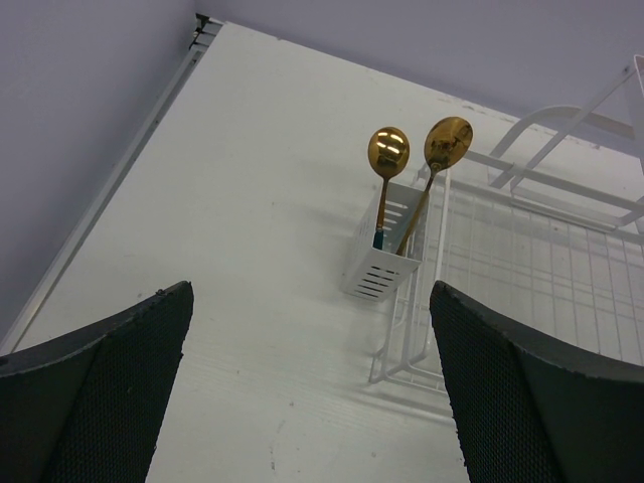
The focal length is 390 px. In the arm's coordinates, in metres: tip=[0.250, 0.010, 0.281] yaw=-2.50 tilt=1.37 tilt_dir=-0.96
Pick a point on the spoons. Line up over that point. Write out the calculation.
Spoons: at (389, 151)
Going straight down, the gripper lands at: (269, 409)
Error right in the picture: about 0.092 m
Error up in the picture: about 0.211 m
Picture right, in the arm's axes = (cos(yaw), sin(yaw)) = (cos(-2.50), sin(-2.50)) = (-0.801, -0.598)
Picture up, in the arm's axes = (-sin(yaw), cos(yaw)) = (0.598, -0.801)
Move = error right * picture right + error up * picture up = 0.092 * (-0.801, -0.598) + 0.211 * (0.598, -0.801) = (0.052, -0.224) m
Goal = tip + move = (0.250, 0.010) + (0.052, -0.224) = (0.302, -0.214) m
Distance to move = sqrt(0.052^2 + (-0.224)^2) = 0.230 m
Lined up already (within 0.02 m)? 0.230 >= 0.02, so no
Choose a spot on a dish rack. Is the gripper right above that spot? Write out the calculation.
Dish rack: at (543, 180)
Going straight down, the gripper lands at: (269, 409)
Error right in the picture: about 0.294 m
Error up in the picture: about 0.238 m
Picture right, in the arm's axes = (cos(yaw), sin(yaw)) = (cos(-2.50), sin(-2.50)) = (-0.801, -0.598)
Picture up, in the arm's axes = (-sin(yaw), cos(yaw)) = (0.598, -0.801)
Move = error right * picture right + error up * picture up = 0.294 * (-0.801, -0.598) + 0.238 * (0.598, -0.801) = (-0.093, -0.366) m
Goal = tip + move = (0.250, 0.010) + (-0.093, -0.366) = (0.157, -0.356) m
Distance to move = sqrt((-0.093)^2 + (-0.366)^2) = 0.378 m
Lined up (within 0.02 m)? 0.378 >= 0.02, so no
